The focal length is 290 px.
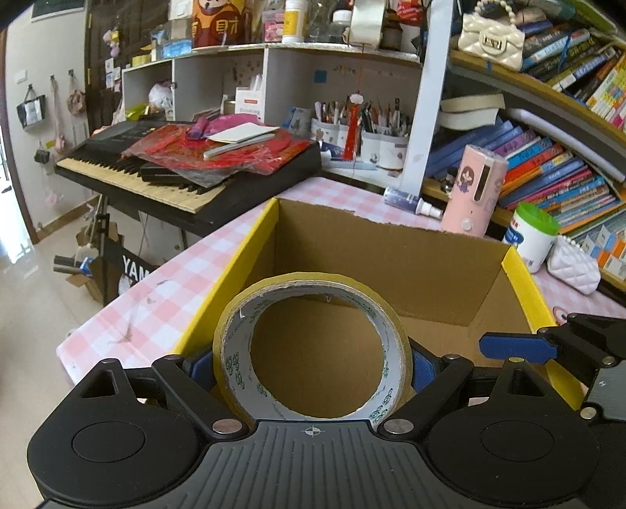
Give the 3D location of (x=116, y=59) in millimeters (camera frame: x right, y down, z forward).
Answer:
(-1186, -1264, 1091)

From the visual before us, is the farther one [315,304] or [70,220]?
[70,220]

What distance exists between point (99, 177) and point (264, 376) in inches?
26.87

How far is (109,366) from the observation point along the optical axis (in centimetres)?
7.7

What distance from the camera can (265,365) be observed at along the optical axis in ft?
0.809

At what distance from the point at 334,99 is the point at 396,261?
0.722m

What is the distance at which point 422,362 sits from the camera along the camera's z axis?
4.31 inches

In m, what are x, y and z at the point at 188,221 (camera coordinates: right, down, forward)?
(-0.211, -0.082, 0.452)

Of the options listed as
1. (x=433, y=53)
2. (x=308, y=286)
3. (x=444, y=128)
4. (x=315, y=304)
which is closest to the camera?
(x=308, y=286)

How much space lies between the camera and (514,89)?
41.8 centimetres

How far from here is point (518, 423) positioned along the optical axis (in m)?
0.051

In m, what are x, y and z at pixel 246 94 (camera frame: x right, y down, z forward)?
(-0.191, -0.493, 0.700)

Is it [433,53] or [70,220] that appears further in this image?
[70,220]

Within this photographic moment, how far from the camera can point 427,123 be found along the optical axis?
458mm

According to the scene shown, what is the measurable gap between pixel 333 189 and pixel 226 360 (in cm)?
50.6

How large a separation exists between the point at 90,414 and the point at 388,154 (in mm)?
761

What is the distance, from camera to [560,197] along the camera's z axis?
17.59 inches

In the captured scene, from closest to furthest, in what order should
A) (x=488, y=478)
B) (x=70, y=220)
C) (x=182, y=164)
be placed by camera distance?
(x=488, y=478) < (x=182, y=164) < (x=70, y=220)

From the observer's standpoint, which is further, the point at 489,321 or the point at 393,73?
the point at 393,73

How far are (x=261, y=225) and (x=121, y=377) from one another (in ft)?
0.540

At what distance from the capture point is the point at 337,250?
27.5cm

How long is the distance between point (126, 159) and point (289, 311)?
64.9 centimetres

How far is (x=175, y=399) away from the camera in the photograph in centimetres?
6.9
